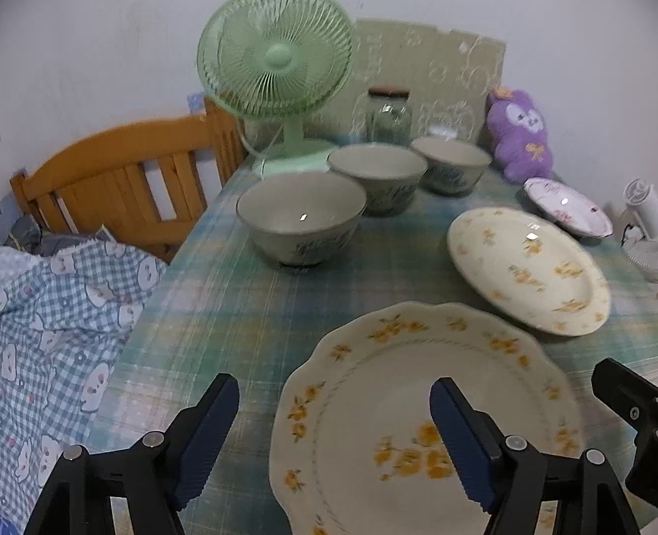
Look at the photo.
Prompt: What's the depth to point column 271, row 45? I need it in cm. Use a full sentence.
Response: The distance between the lens and point column 271, row 45 is 31.0 cm.

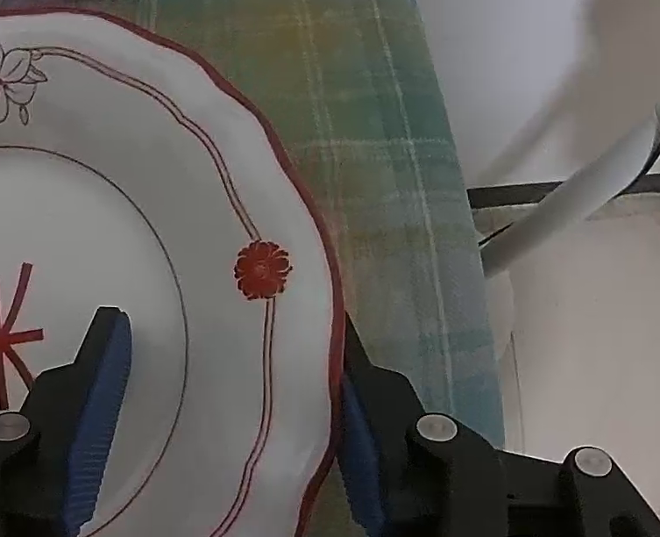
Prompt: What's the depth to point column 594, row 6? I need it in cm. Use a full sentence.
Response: The distance between the lens and point column 594, row 6 is 42.5 cm.

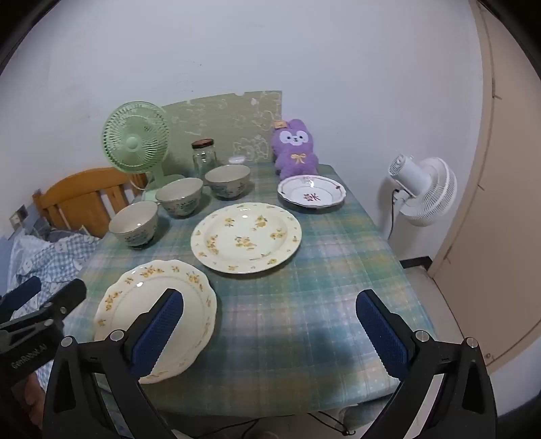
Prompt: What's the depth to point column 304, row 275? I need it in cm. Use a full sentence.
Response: The distance between the lens and point column 304, row 275 is 33.6 cm.

